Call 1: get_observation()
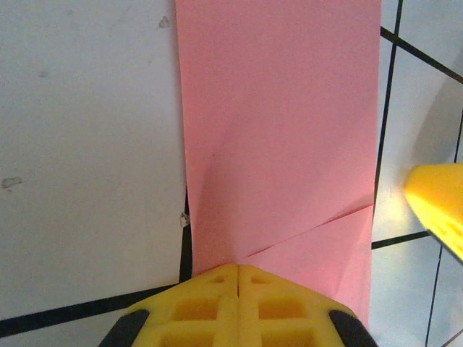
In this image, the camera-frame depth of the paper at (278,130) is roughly 9.8 centimetres.
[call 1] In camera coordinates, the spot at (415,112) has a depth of 15.3 centimetres.
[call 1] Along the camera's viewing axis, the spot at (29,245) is 6.1 centimetres out.
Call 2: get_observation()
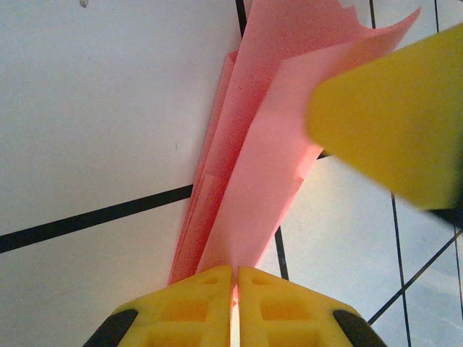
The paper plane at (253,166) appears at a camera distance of 9.8 centimetres.
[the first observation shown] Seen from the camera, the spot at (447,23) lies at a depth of 16.1 centimetres.
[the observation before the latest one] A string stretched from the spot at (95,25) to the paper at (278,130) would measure 6.1 centimetres.
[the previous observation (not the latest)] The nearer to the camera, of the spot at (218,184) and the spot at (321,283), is the spot at (218,184).
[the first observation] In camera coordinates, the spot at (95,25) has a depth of 6.3 centimetres.
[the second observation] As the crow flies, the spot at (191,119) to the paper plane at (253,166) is 2.6 centimetres.
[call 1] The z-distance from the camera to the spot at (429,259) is 19.0 centimetres.
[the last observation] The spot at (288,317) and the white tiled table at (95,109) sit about 7.5 centimetres from each other.
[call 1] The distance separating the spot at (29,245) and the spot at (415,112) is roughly 17.7 centimetres.
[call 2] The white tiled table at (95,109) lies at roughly 7.8 centimetres from the camera.
